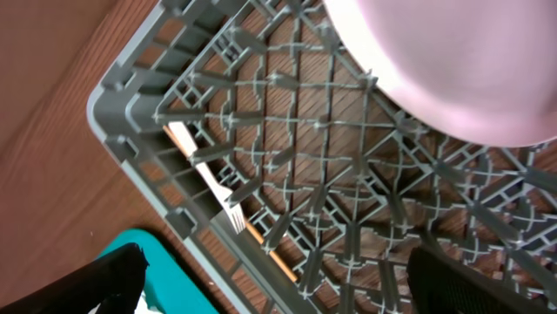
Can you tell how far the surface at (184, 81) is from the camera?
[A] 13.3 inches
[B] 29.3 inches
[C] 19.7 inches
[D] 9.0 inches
A
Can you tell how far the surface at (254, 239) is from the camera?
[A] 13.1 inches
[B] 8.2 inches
A
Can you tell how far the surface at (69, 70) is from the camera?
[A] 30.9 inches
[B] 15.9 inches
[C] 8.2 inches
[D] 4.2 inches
B
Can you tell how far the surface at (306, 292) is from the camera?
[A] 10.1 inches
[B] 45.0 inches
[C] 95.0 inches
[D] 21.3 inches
A
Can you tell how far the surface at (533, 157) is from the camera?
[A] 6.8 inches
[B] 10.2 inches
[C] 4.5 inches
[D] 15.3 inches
B
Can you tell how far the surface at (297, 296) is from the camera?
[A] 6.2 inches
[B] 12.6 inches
B
